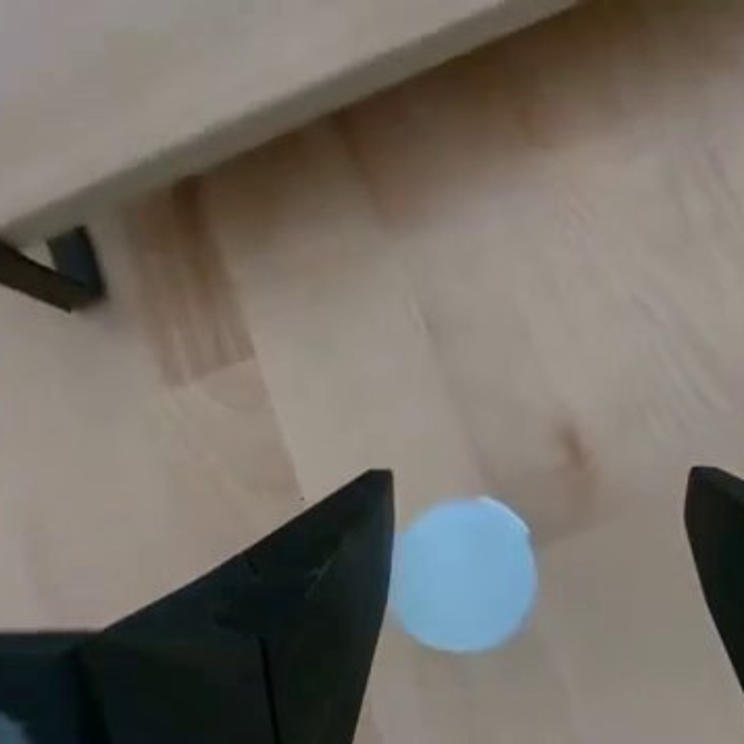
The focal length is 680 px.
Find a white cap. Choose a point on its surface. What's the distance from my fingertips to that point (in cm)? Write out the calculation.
Where the fingertips would meet: pixel (540, 495), depth: about 10.9 cm
White cap: pixel (461, 578), depth: about 11.7 cm
Ahead = object depth - fingertip depth = 11.7 - 10.9 = 0.8 cm
Right of the fingertips: about -1.3 cm
Down from the fingertips: about 1.6 cm
Distance = sqrt(ahead^2 + right^2 + down^2) = sqrt(0.8^2 + (-1.3)^2 + 1.6^2) = 2.2 cm
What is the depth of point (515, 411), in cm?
18.4
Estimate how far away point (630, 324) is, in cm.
18.6
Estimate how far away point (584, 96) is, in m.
0.197
